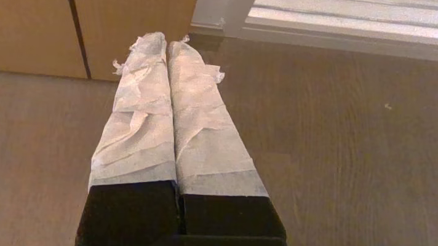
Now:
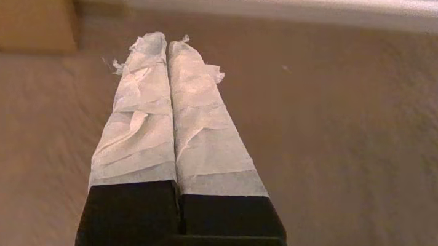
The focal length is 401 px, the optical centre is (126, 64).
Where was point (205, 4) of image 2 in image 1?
[303, 36]
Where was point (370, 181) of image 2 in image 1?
out of view
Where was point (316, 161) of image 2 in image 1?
[427, 207]
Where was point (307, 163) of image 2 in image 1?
[418, 209]
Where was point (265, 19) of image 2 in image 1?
[362, 52]
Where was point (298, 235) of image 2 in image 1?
out of view
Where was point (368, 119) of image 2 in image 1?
out of view
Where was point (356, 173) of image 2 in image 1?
out of view
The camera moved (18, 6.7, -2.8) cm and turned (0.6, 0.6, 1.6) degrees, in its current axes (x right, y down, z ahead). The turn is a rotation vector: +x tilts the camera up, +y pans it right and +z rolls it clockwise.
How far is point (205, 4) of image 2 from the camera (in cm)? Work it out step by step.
Same point in image 1: (303, 36)
Lens distortion: small
Corrected for the turn = (303, 36) rotated by (-0.6, -0.6, -1.6) degrees = (297, 35)
Shift in x = 297 - 205 = 92 px
Pixels from centre = 297 - 126 = 171 px
Depth = (focal length · move right - pixels from centre · move ahead) / shift = (401 · 18 - 171 · (-2.8)) / 92 = (7218 - (-478.8)) / 92 = 7696.8 / 92 = 83.7 cm
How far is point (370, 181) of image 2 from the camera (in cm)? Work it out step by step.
Same point in image 1: out of view, so can't triangulate
Depth by eye ≈ 70.5 cm
